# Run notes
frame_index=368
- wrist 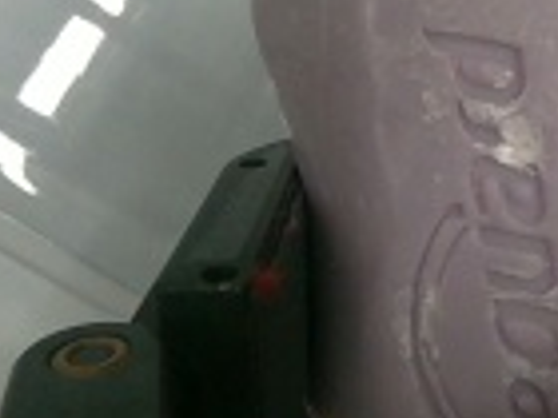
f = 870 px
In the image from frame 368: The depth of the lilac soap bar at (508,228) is 0.077 m.
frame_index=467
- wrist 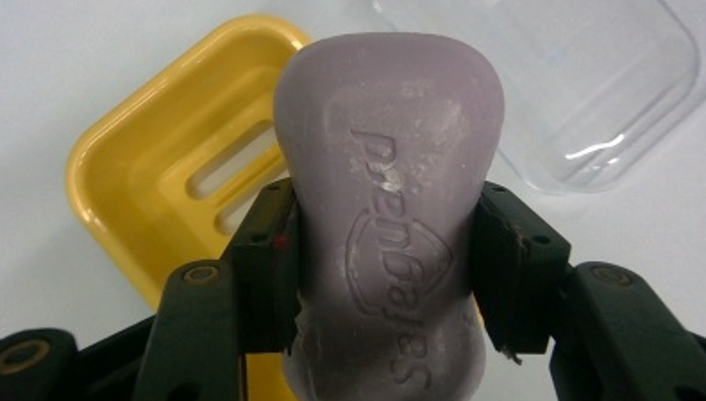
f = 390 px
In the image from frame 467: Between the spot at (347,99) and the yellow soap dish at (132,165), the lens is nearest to the spot at (347,99).
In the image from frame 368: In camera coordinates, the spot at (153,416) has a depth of 0.066 m.
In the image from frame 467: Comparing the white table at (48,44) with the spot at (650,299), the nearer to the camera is the spot at (650,299).
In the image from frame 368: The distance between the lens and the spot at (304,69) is 0.081 m.
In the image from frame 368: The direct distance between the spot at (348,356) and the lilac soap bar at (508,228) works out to 0.020 m.
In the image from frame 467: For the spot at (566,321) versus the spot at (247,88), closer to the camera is the spot at (566,321).
